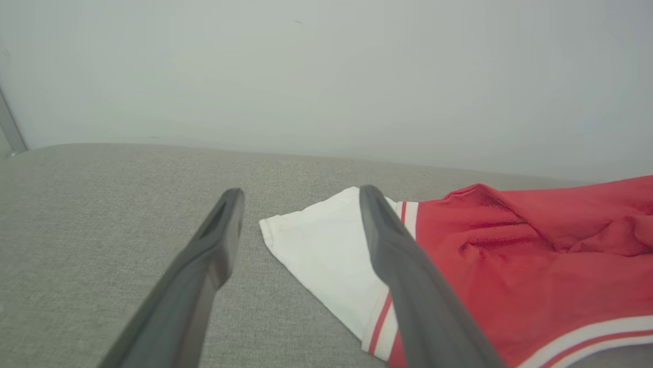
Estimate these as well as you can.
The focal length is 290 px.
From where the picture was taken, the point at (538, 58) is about 505 millimetres away.
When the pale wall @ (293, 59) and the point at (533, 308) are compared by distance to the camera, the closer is the point at (533, 308).
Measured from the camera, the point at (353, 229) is 274 millimetres away.
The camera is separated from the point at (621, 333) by 198 millimetres.
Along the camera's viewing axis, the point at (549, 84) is 531 millimetres out.
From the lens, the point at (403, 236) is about 82 millimetres away.
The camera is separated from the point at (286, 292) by 213 millimetres.
